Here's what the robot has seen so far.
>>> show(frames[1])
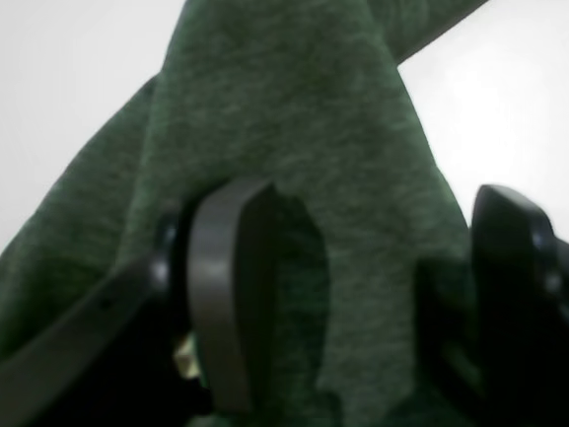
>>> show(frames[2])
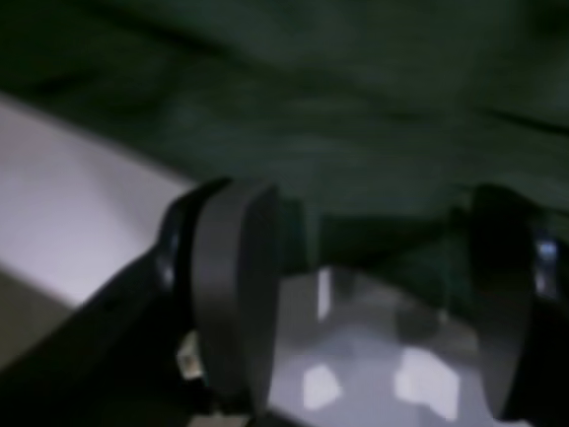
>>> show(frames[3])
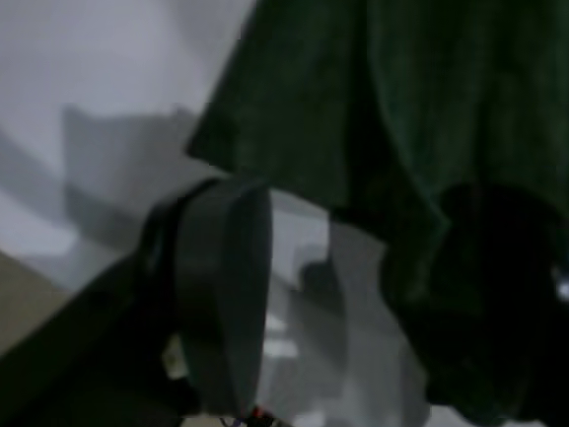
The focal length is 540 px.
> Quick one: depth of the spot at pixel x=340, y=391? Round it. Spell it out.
seventeen centimetres
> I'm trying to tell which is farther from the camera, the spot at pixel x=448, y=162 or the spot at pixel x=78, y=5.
the spot at pixel x=78, y=5
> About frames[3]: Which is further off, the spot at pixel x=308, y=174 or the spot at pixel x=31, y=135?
the spot at pixel x=31, y=135
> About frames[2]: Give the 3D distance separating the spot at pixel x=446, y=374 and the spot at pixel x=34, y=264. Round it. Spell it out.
seventeen centimetres
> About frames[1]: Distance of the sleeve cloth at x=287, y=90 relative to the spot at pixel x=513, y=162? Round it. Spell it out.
five centimetres
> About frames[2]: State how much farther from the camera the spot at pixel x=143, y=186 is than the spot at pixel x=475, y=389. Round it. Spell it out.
four centimetres
